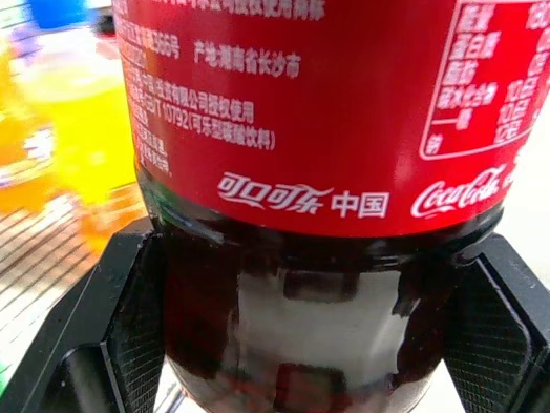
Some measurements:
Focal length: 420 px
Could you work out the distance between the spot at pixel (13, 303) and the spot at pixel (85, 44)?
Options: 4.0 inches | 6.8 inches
6.8 inches
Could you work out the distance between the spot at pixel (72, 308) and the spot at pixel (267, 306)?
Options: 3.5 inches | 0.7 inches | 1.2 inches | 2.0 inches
1.2 inches
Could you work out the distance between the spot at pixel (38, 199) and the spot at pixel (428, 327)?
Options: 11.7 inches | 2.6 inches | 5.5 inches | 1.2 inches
11.7 inches
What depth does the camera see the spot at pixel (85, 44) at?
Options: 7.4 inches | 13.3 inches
7.4 inches
